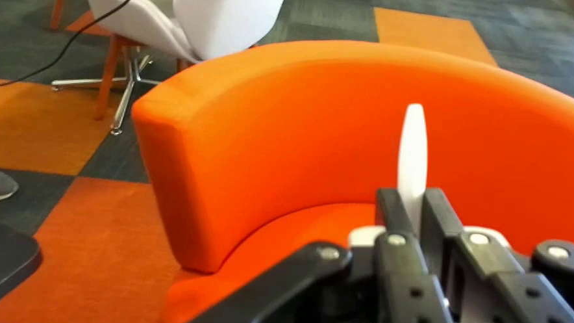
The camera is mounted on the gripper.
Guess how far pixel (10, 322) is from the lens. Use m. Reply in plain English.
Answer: About 1.32 metres.
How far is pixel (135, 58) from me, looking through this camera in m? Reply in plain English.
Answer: Maybe 2.32 metres.
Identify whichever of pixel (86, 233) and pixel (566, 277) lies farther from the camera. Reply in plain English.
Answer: Farther: pixel (86, 233)
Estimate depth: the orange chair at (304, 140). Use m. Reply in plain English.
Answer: Its depth is about 1.00 metres.
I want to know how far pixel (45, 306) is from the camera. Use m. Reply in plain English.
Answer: Roughly 1.37 metres from the viewpoint.
